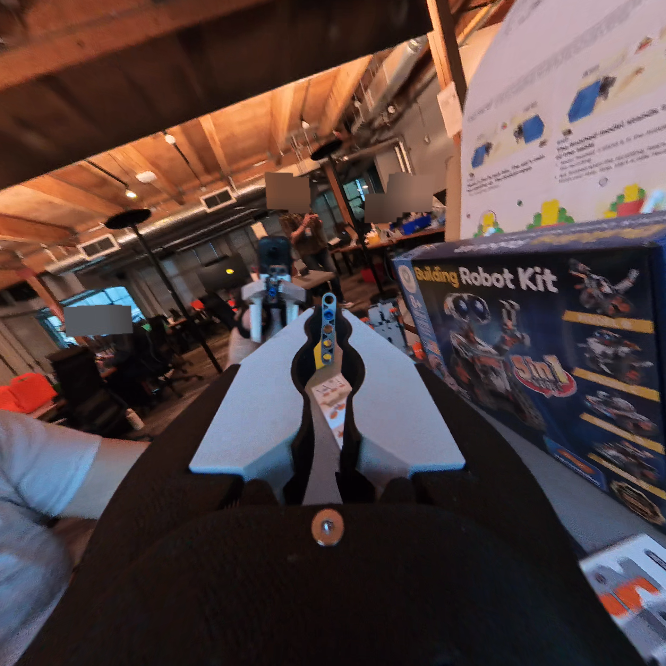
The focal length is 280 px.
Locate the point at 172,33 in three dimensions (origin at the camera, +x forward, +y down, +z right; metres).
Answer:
(2.301, -2.470, -1.324)

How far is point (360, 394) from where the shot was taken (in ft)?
0.272

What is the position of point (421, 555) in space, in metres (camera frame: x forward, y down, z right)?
(0.047, 0.037, 0.015)

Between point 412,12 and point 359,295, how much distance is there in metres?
3.086

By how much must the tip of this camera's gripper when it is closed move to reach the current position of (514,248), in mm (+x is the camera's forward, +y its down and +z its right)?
(73, -56, 149)

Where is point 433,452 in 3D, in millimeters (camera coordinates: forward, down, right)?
(67, 29, 24)

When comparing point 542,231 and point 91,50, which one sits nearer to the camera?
point 542,231

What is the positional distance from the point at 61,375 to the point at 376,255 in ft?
12.755

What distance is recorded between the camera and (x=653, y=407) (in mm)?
171

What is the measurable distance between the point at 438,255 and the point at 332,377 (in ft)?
1.366

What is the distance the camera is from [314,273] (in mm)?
2518

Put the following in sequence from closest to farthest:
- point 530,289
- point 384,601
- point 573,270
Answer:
point 384,601
point 573,270
point 530,289

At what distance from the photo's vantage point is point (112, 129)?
257.7 centimetres

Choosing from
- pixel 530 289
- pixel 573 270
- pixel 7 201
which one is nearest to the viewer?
pixel 573 270

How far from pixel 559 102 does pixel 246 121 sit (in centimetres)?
597.9

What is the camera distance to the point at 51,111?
2359 mm

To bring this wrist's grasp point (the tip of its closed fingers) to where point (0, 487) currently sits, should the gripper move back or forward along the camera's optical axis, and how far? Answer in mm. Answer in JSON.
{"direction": "forward", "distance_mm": 165}

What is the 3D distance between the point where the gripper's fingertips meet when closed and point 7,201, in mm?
6519

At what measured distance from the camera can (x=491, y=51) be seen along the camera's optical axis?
0.373 m

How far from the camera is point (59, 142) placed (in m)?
2.484

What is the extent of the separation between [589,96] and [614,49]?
3.1 cm

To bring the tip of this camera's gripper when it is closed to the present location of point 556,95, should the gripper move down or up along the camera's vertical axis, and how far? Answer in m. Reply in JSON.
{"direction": "up", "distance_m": 0.229}

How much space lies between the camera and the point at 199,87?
8.546 feet

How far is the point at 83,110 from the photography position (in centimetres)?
240.3

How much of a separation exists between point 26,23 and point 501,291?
3790 millimetres

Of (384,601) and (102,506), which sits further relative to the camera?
(102,506)

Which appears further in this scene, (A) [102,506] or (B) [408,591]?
(A) [102,506]
